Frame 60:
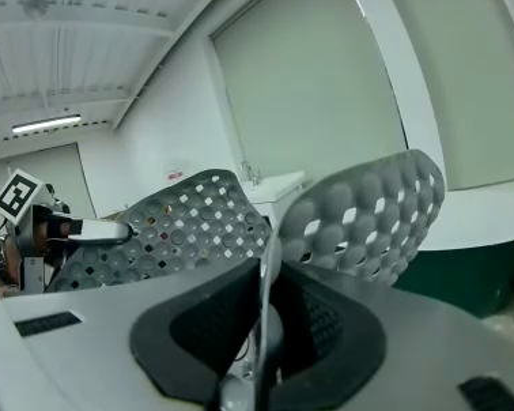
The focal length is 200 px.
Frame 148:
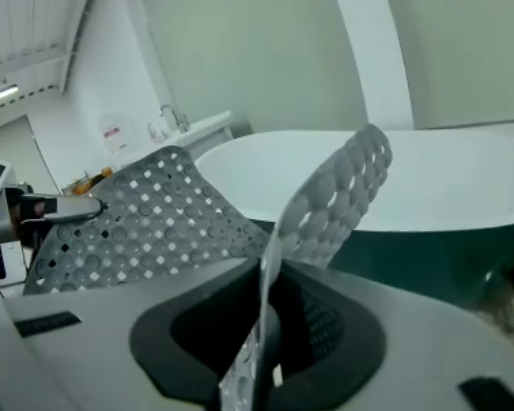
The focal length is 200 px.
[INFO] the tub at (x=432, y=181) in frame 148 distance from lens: 0.56 metres
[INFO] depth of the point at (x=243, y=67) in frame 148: 1.14 metres
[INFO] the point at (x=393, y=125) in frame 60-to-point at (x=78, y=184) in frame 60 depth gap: 2.89 metres
